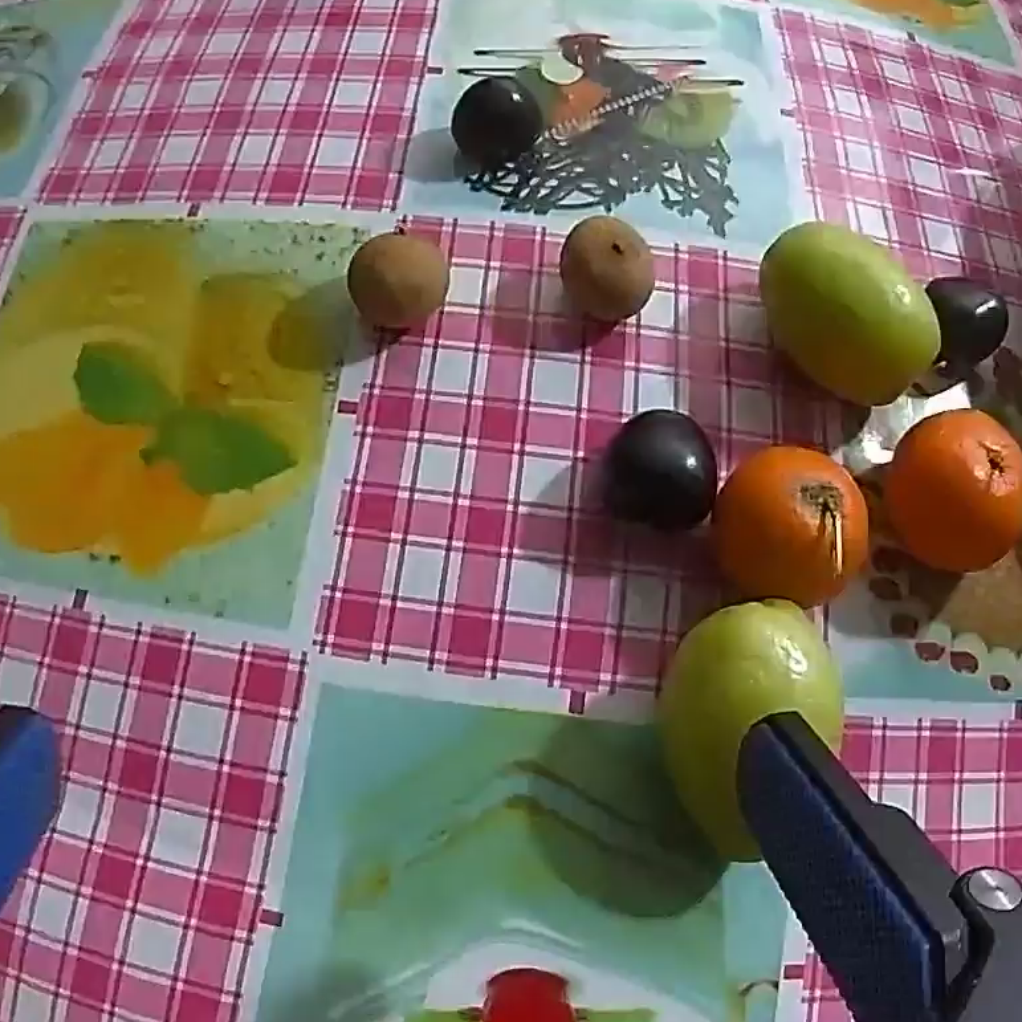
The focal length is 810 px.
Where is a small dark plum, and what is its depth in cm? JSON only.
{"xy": [660, 464], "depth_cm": 17.2}
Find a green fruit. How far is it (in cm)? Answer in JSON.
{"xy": [852, 321], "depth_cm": 16.7}
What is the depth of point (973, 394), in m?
0.19
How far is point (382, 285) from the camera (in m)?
0.20
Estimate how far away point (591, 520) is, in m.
0.19
